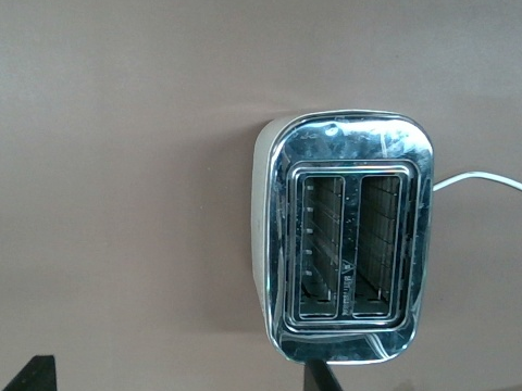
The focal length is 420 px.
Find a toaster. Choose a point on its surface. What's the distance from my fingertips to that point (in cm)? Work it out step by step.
Where the fingertips would meet: pixel (183, 367), depth ≈ 16.4 cm
Toaster: pixel (346, 234), depth ≈ 39.2 cm
Forward = object depth − fingertip depth = 39.2 − 16.4 = 22.8 cm
Right of the fingertips ≈ 13.6 cm
Down from the fingertips ≈ -4.2 cm
Total distance = √(forward² + right² + down²) = √(22.8² + 13.6² + (-4.2)²) = 26.9 cm
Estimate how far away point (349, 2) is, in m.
0.515
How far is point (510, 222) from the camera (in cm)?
57.1
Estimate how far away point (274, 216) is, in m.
0.391
